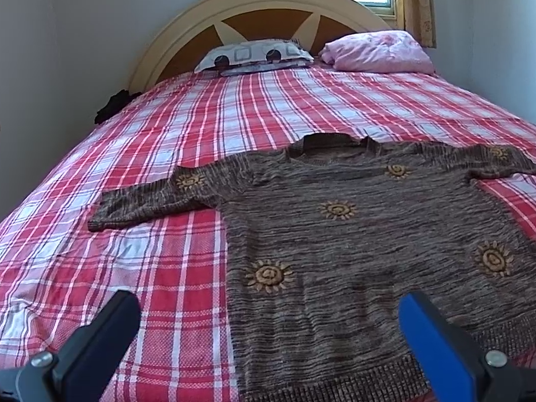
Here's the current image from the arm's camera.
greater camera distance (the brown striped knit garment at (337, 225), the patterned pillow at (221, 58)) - The patterned pillow.
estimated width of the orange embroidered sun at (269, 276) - 0.052 m.
